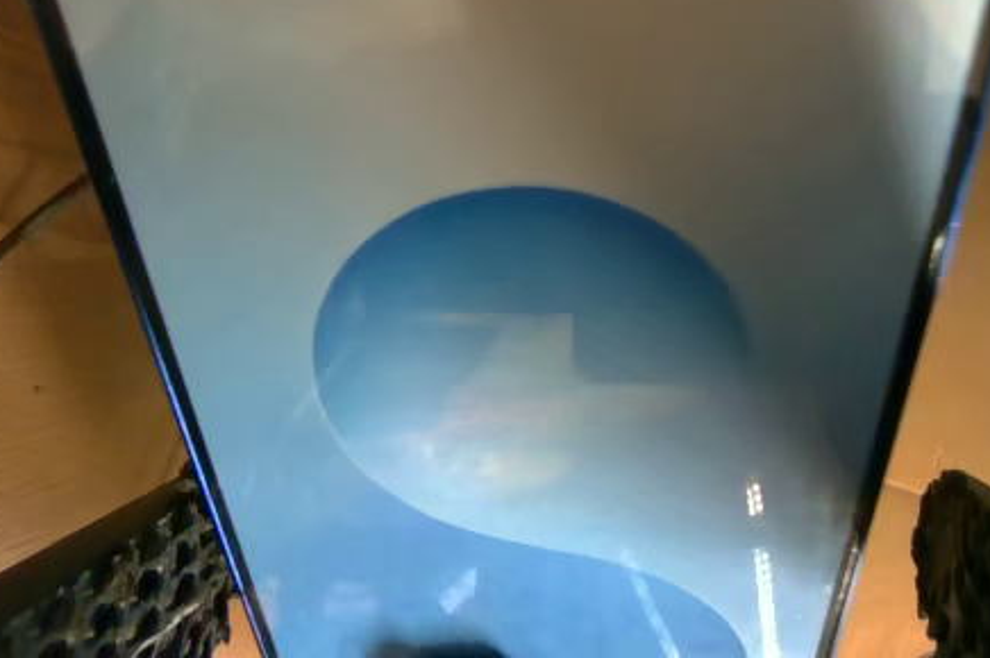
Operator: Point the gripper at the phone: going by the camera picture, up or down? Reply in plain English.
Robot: Aiming the end effector at the phone requires, in the camera image, a move up.
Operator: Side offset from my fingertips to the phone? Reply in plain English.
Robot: Compared with the fingertips, the phone sits off to the side by 5 millimetres left.
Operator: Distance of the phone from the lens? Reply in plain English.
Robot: The distance between the lens and the phone is 65 millimetres.
